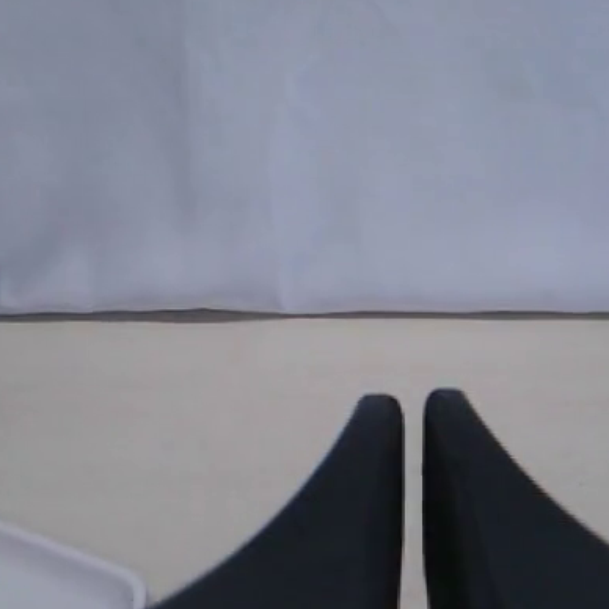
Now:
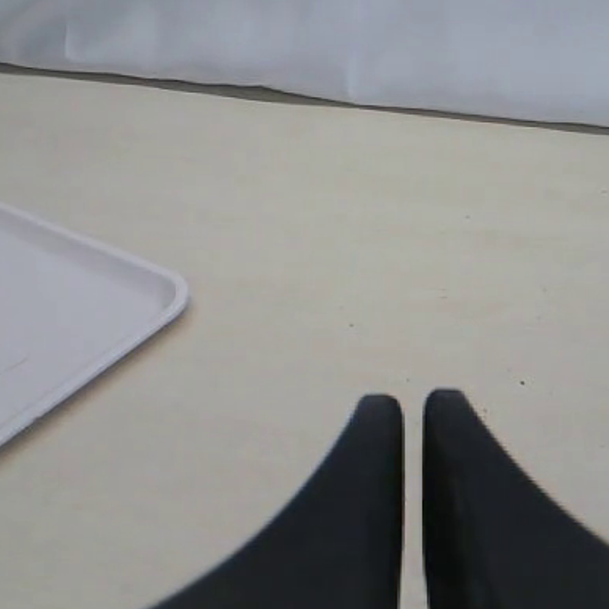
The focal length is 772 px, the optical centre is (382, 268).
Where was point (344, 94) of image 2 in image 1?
[279, 306]
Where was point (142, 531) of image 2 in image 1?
out of view
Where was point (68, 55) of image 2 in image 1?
[4, 301]
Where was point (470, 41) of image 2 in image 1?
[391, 250]
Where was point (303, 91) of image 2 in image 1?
[240, 307]
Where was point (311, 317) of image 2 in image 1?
hidden
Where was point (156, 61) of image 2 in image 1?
[93, 297]
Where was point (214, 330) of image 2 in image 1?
out of view
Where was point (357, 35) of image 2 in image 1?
[284, 255]
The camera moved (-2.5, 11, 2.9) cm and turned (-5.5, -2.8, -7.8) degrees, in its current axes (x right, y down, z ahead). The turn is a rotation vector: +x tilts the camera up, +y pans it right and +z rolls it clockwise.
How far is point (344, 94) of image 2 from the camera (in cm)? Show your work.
Same point in image 1: (279, 306)
Lens distortion: small
Without the rotation = (279, 306) rotated by (5.5, 2.8, 7.8) degrees = (318, 220)
Shift in y = 220 - 94 = 126 px
Pixels from centre = 220 - 268 = -48 px
Depth = (focal length · move down - pixels from centre · move ahead) / shift = (772 · 11 - (-48) · 2.9) / 126 = (8492 - (-139.2)) / 126 = 8631.2 / 126 = 68.5 cm
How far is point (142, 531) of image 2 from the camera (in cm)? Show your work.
Same point in image 1: out of view, so can't triangulate
Depth by eye ≈ 32.2 cm
